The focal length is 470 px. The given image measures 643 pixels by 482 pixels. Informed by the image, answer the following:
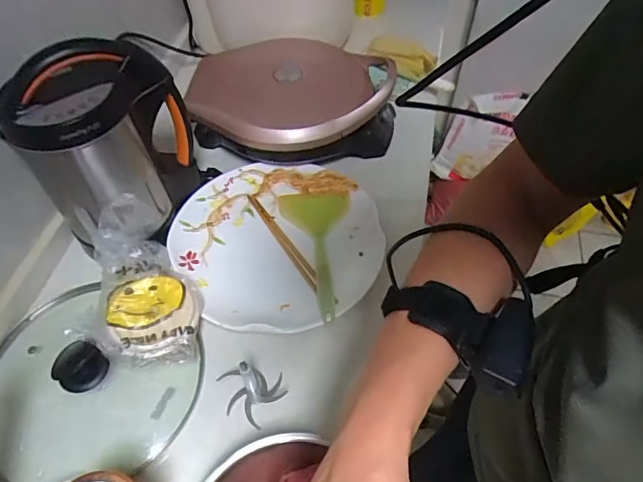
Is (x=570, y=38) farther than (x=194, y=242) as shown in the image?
Yes

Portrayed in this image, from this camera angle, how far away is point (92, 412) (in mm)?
585

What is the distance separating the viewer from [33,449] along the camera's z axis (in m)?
0.567

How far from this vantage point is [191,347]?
59.8 centimetres

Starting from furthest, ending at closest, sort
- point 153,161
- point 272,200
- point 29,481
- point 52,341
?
point 272,200 → point 153,161 → point 52,341 → point 29,481

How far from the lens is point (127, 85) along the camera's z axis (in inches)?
23.96

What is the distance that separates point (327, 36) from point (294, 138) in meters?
0.437

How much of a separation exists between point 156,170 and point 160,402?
33.9 cm

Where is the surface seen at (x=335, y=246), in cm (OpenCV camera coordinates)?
(2.1, 0.8, 73.5)

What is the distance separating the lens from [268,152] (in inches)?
31.45

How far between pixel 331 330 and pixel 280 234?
0.197m

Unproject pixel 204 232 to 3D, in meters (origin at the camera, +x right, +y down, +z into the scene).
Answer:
(-0.187, -0.014, 0.754)

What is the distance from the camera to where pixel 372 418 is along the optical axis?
0.963 feet

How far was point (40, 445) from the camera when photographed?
56.9cm

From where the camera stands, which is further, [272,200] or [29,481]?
[272,200]

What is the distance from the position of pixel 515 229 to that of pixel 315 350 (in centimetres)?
32.6

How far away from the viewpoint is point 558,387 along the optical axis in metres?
0.320

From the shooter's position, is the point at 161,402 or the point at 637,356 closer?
the point at 637,356

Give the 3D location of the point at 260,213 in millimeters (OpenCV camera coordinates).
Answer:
(-101, -44, 774)

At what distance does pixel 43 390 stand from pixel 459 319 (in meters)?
0.546

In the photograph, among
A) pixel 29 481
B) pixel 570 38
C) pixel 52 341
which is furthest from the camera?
pixel 570 38

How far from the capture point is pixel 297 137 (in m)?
0.777

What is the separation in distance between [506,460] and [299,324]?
1.031 feet
